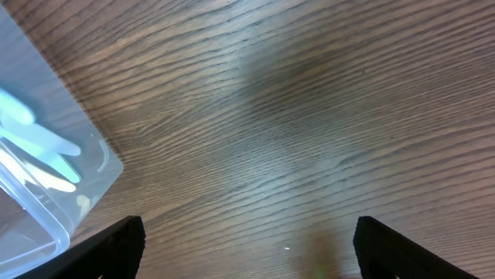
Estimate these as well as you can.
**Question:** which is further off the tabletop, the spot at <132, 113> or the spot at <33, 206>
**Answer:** The spot at <33, 206>

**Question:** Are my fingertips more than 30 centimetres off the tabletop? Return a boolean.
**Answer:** False

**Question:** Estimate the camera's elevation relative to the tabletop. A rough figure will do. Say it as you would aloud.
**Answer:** Twenty-one centimetres

